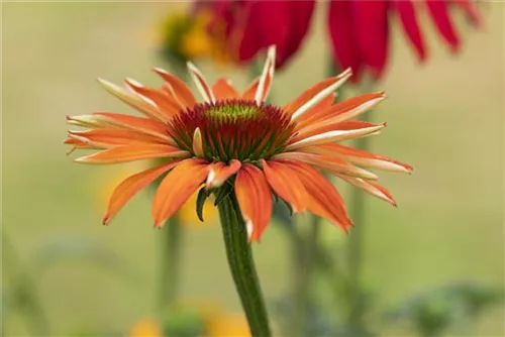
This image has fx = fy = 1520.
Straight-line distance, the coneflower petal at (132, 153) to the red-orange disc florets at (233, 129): 2.8 centimetres.
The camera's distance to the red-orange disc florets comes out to 39.2 centimetres.
